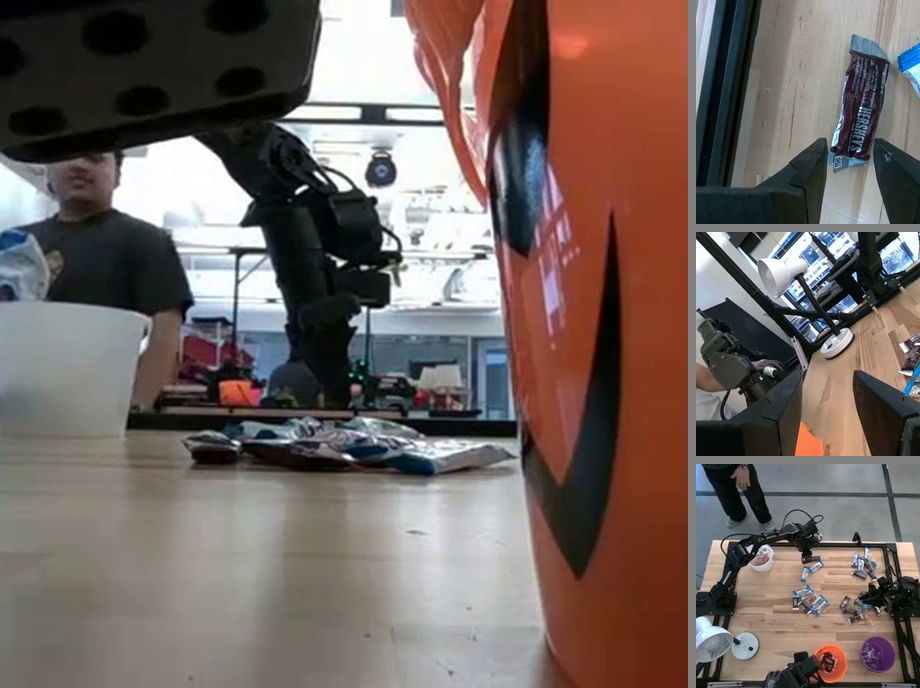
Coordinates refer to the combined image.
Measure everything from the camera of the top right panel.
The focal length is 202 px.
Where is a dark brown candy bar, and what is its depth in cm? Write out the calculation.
Location: (860, 114)
Edges: (848, 167), (872, 41)
Size in the image = sqrt((872 - 848)**2 + (167 - 41)**2) = 128 px
True size ~ 8.7 cm
Depth = focal length * true size / size in the image = 202 * 8.7 / 128 = 13.7 cm
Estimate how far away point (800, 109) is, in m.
0.14
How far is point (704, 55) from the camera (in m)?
0.14
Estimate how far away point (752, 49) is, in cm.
14.1
